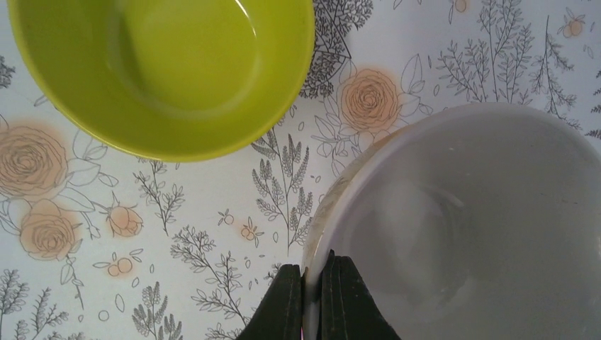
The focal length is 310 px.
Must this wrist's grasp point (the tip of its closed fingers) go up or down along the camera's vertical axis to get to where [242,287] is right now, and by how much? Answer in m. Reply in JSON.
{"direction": "down", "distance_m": 0.038}

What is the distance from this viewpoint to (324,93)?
0.186m

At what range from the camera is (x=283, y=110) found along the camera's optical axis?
5.16 inches

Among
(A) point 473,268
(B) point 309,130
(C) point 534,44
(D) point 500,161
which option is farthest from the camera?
(C) point 534,44

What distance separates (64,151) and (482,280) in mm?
224

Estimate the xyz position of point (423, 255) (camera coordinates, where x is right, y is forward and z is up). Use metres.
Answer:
(0.060, 0.149, -0.041)

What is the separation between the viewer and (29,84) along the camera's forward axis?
15.6 cm

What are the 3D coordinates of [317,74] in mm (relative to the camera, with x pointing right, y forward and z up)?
(10, 184, 59)

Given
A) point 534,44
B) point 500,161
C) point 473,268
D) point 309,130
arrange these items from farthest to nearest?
point 534,44
point 309,130
point 473,268
point 500,161

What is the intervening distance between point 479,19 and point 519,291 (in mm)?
170

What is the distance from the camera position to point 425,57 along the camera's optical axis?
19.6cm

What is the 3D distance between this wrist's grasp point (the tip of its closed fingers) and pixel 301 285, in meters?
0.019

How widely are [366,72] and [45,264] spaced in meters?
0.216

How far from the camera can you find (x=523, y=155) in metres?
0.108

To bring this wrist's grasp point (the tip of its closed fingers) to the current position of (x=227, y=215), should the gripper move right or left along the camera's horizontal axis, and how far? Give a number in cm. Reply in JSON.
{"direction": "left", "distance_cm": 4.6}

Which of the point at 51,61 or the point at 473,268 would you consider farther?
the point at 473,268

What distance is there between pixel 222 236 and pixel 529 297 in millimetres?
156

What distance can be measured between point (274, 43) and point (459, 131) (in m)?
0.098

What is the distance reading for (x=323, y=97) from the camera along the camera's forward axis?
0.610 ft

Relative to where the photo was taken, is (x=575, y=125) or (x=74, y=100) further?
(x=575, y=125)

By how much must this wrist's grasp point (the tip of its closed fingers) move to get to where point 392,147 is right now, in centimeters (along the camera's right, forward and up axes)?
(2.4, -0.7, 4.1)

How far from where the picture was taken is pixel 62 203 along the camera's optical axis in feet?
0.541

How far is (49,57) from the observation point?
0.118m

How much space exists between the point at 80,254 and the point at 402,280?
0.175 m

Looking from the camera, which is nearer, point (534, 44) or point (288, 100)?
point (288, 100)

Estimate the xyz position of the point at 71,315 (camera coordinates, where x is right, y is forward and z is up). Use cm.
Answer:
(-13.2, 17.2, -8.2)

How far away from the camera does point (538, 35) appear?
21.0cm
